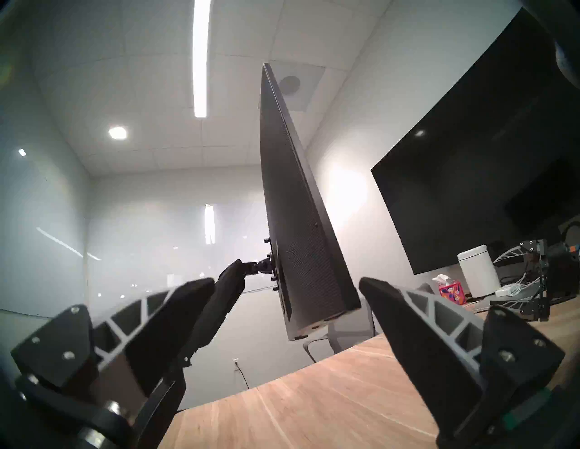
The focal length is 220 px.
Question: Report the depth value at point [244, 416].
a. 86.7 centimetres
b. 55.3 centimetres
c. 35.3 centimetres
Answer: b

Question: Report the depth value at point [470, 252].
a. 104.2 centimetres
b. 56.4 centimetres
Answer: a

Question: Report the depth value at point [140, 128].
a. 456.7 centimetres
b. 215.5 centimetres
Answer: b

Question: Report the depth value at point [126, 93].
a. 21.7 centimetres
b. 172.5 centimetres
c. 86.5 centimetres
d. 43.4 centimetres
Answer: b

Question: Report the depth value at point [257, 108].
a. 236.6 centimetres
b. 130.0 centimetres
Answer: a

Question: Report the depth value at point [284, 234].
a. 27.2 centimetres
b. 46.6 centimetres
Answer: a

